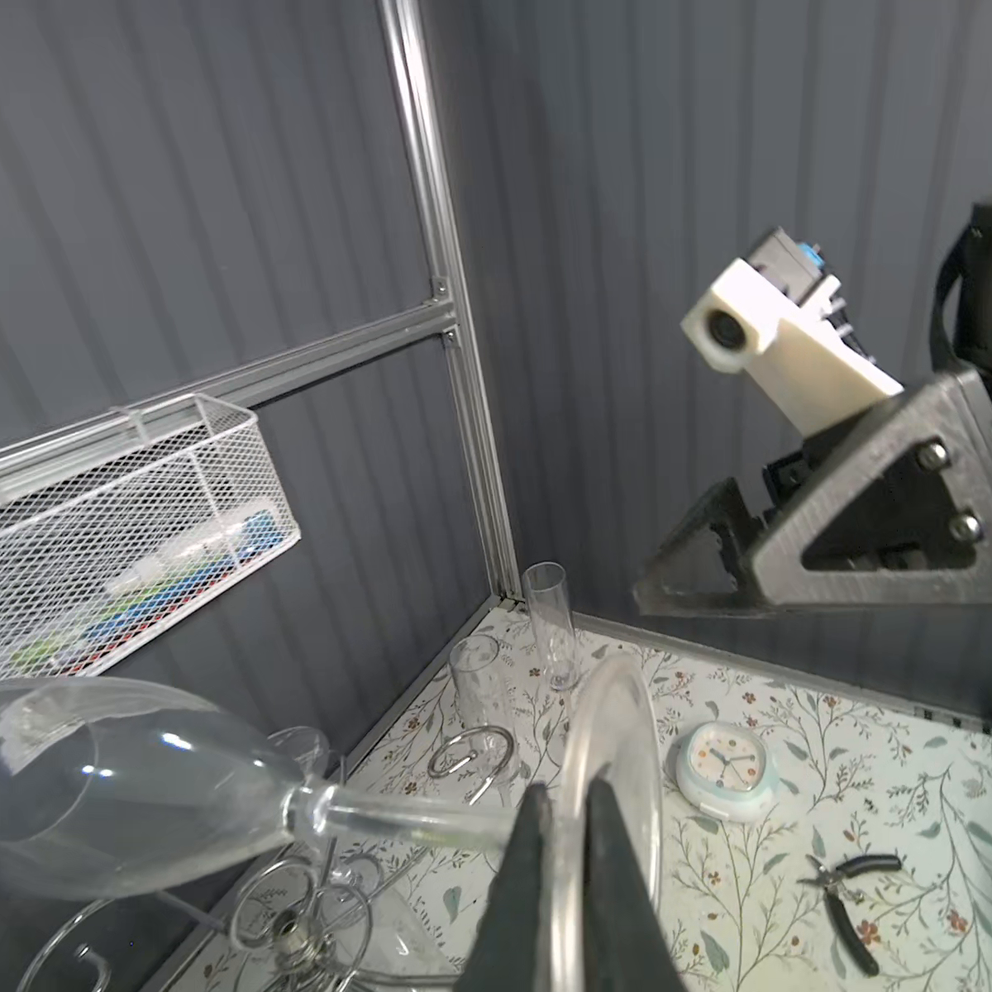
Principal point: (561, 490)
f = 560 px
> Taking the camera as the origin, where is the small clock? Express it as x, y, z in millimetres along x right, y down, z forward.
173, 280, 596
